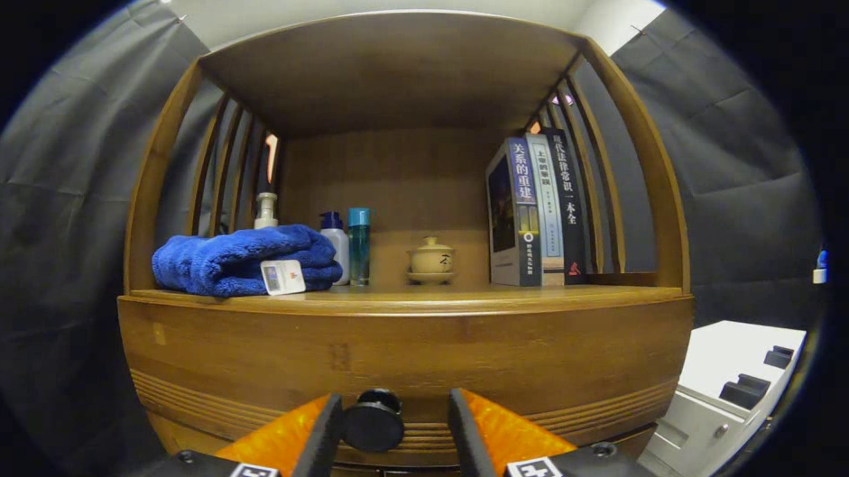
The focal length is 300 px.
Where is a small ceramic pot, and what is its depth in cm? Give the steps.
Position in the image: (434, 255)
Edge pixels: (410, 255), (454, 255)
Size in the image = 454 - 410 = 44 px
Physical size: about 7.0 cm
Depth = focal length * physical size / size in the image = 300 * 7.0 / 44 = 47.7 cm
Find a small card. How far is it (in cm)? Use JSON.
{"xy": [281, 271], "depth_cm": 26.1}
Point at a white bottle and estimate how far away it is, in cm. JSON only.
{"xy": [329, 217], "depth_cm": 48.6}
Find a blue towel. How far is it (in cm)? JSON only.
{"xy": [205, 267], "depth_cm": 18.8}
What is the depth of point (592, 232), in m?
0.323
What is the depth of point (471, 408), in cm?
12.6
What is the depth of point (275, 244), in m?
0.251
